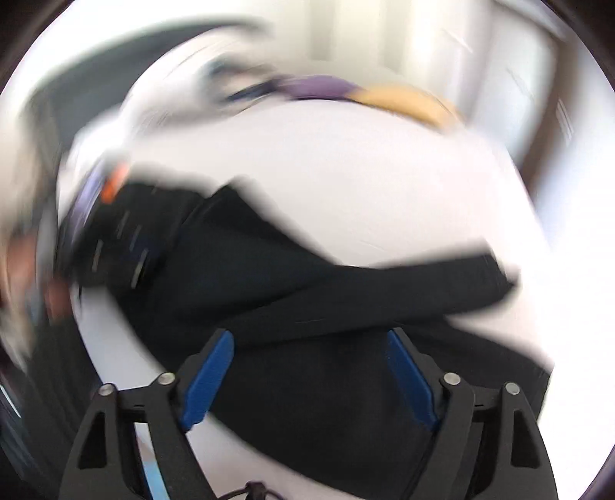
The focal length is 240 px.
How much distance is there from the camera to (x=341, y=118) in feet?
2.246

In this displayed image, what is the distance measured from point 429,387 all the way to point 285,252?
0.206 metres

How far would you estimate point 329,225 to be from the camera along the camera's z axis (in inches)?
12.61

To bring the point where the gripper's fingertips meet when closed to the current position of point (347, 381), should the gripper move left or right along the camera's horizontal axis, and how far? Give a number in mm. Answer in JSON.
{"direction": "right", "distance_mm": 33}

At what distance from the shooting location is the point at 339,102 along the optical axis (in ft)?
2.911

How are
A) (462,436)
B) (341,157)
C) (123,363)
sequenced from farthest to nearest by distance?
(341,157), (123,363), (462,436)

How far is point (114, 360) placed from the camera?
19.6cm

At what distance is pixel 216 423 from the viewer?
0.166 m

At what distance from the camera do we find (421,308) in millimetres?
212

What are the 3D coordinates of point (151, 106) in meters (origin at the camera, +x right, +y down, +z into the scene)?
(-0.636, -0.651, 0.637)

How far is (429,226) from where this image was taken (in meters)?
0.319

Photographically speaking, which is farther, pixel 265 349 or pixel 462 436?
pixel 265 349

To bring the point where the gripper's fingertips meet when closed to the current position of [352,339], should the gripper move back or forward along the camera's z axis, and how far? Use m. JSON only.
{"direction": "forward", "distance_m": 0.079}

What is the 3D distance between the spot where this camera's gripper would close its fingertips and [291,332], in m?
0.083

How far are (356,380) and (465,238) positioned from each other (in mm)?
271

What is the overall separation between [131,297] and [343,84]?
1210mm

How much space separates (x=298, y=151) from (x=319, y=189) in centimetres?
17.7

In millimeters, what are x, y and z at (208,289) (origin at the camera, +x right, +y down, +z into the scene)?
(-101, 22, 225)

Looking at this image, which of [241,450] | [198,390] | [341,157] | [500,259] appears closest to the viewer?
[198,390]

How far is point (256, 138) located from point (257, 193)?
29.9 centimetres

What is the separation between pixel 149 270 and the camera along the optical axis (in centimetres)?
23.8

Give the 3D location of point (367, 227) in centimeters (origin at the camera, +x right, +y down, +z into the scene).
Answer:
(8.2, -5.4, 31.6)

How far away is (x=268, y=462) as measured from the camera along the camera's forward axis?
0.146 m

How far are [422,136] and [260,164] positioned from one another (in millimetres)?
522

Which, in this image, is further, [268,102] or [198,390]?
[268,102]

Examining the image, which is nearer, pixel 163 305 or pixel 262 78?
pixel 163 305

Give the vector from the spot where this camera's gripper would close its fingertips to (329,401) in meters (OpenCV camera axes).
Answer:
(0.017, 0.074, 0.043)
